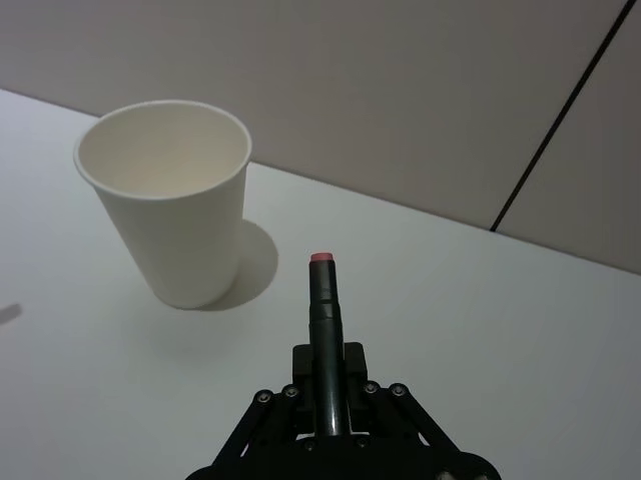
What distance separates the spot at pixel <305, 19> from the spot at pixel <511, 112>?
(A) 1.147 m (B) 0.296 m (C) 0.151 m (D) 0.583 m
Answer: C
Along the viewing direction, how far away is the spot at pixel <520, 347>?
(A) 0.427 m (B) 0.262 m (C) 0.697 m (D) 0.161 m
Answer: B
How far would I have to move to get from the spot at pixel <227, 164> to the spot at pixel <28, 57> in a straight line?
(A) 0.304 m (B) 0.095 m (C) 0.206 m (D) 0.140 m
Answer: A
